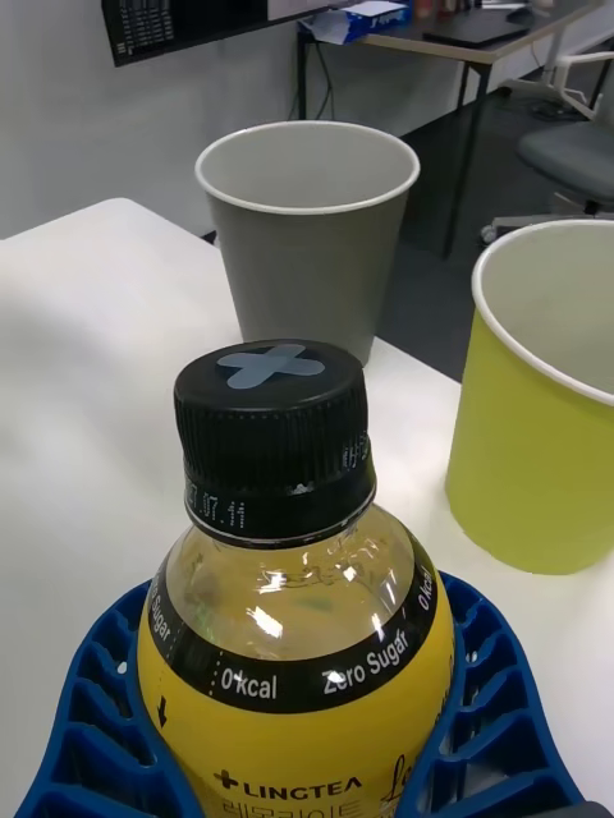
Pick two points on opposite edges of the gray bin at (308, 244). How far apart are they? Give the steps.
Real size ≈ 17.5 cm
Opposite edges: (211, 215), (394, 251)
Size in the image = √((394 − 211)² + (251 − 215)²) = 187 px
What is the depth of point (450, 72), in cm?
298.5
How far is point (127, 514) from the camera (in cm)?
47.6
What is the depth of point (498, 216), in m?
2.33
